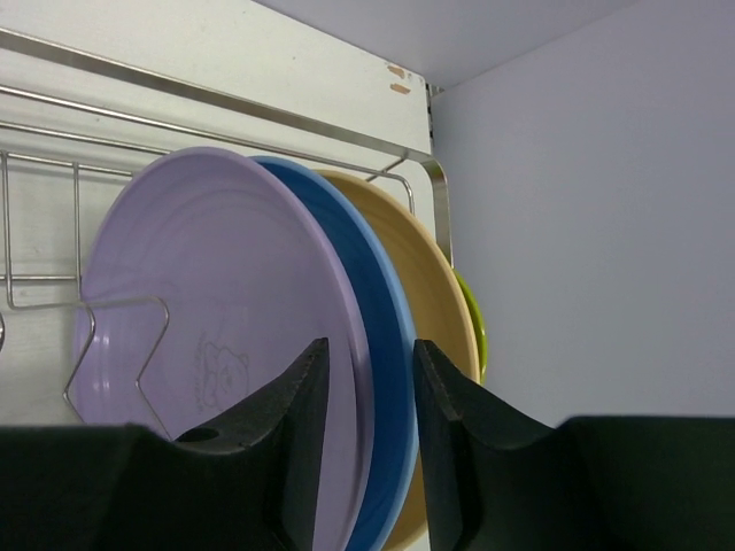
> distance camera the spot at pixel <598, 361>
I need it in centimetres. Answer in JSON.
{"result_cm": 44.4}
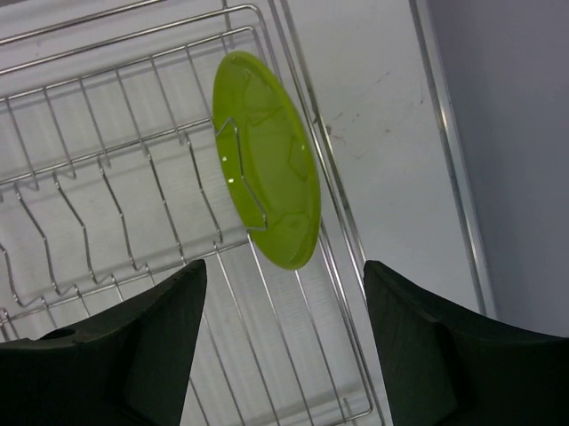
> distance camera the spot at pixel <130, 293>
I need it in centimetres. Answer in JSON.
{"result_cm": 31.7}
